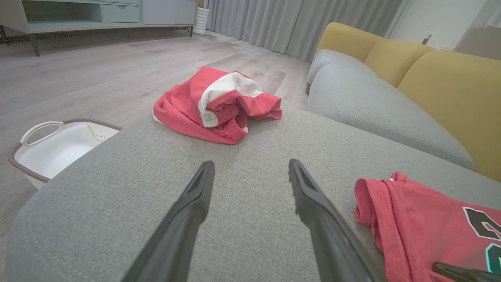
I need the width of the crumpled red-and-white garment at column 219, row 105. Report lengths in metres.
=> I'd put it at 0.098 m.
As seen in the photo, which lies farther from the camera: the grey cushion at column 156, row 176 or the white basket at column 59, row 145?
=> The white basket, I'd say.
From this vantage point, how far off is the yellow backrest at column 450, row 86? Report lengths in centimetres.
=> 93.5 cm from the camera.
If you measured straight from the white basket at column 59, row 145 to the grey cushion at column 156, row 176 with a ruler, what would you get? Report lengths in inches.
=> 21.8 in
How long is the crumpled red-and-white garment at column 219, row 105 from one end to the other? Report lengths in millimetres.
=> That's around 220 mm.
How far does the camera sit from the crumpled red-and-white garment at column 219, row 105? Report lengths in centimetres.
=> Looks like 23.7 cm.
